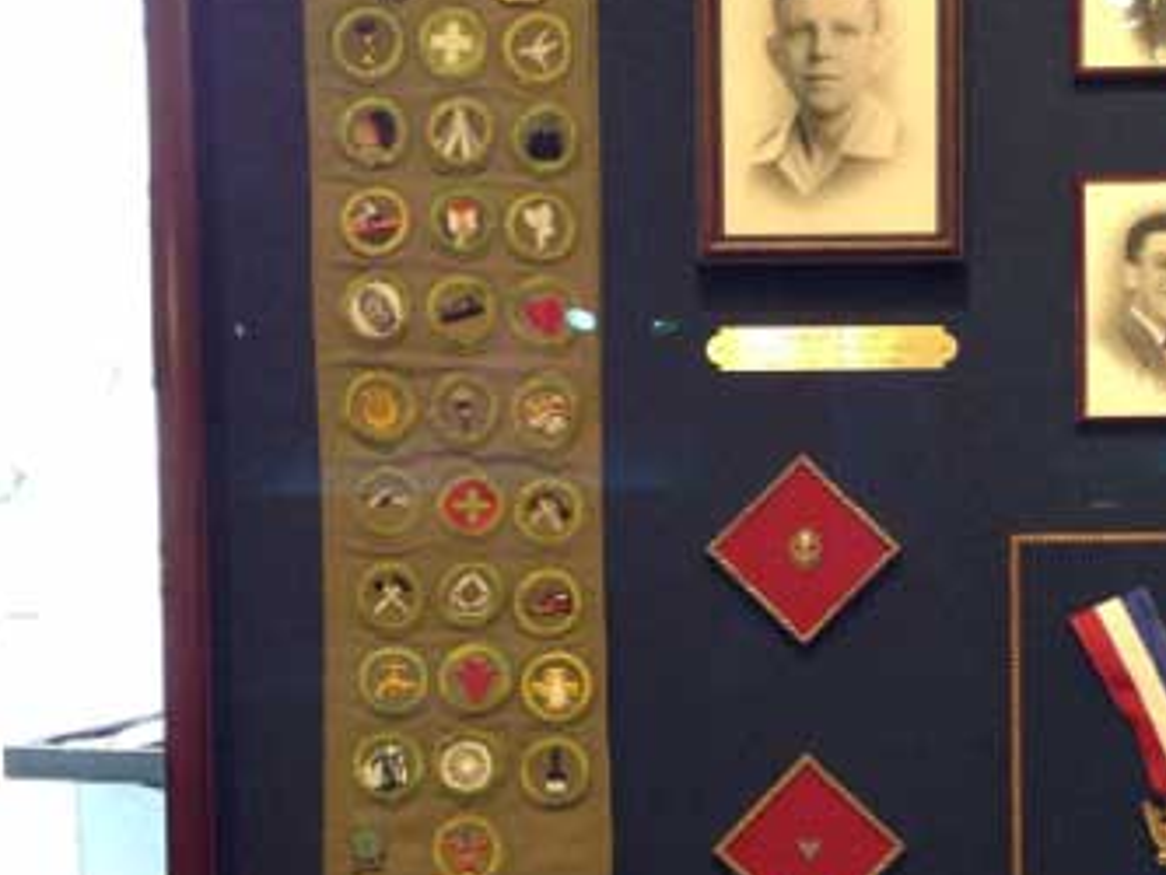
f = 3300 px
Q: Find the true width of the red diamond shaped badge at pixel 803,551. Answer in metres. Digits only.
A: 0.09
Q: Can you tell how far the sepia portrait photograph at pixel 831,64 is from the camera in metres? Digits only.
A: 1.61
Q: How far is the shadow box at pixel 817,614 located from the sepia portrait photograph at pixel 831,64 in metres? Digits only.
A: 0.27
